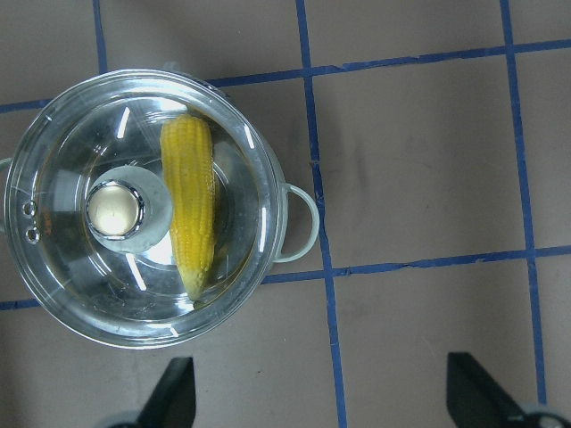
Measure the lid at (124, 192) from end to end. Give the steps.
Actual size: about 23.4 cm
Edges: (42, 110), (239, 306)
Apparent size = sqrt((239 - 42)^2 + (306 - 110)^2) = 278 px
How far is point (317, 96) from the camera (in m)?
0.479
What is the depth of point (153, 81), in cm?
35.3
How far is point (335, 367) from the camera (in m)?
0.488
